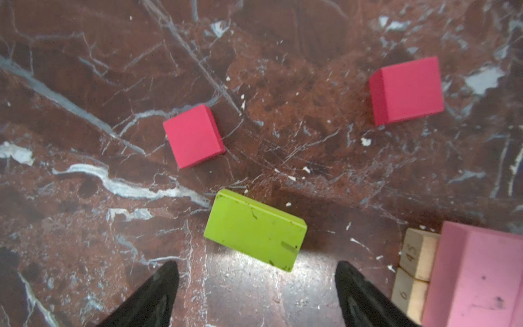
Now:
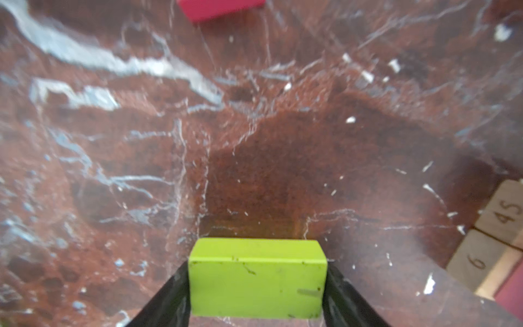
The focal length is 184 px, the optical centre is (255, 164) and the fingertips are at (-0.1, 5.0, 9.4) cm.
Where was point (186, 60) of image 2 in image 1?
[187, 187]
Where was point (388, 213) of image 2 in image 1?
[331, 262]
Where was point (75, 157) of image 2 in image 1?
[128, 250]
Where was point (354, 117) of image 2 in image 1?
[290, 202]
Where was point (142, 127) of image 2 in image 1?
[166, 227]
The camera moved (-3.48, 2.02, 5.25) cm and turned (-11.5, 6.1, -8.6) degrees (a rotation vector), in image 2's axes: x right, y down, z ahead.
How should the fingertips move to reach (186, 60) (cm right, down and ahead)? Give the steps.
Match in image 1: (187, 187)
Lens distortion: small, but non-square pixels can throw off triangulation
Depth ≈ 7.6 cm
Right of the camera ≈ -2.8 cm
Down from the camera ≈ -4.0 cm
Offset = (right, down, depth) − fingertips = (-2.8, -4.0, 7.6) − (-0.1, 5.0, 9.4) = (-2.7, -9.0, -1.8) cm
Is that point where the fingertips would close? no
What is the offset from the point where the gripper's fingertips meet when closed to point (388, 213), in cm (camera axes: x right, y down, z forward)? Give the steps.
Match in image 1: (331, 262)
Lens distortion: small
Corrected for the turn = (331, 262) rotated by (11.5, -6.1, 8.6) degrees = (293, 224)
Parallax in x = 293 − 388 = -95 px
Pixels from centre = 293 − 255 = 38 px
Depth = (focal length × move right − pixels from centre × move ahead) / parallax = (184 × (-3.48) − 38 × 5.25) / (-95) = (-640.32 − 199.5) / (-95) = -839.82 / (-95) = 8.8 cm
Right of the camera ≈ 6.4 cm
Down from the camera ≈ 2.2 cm
Offset = (right, down, depth) − fingertips = (6.4, 2.2, 8.8) − (-0.1, 5.0, 9.4) = (6.5, -2.8, -0.6) cm
Is that point where the fingertips would close? no
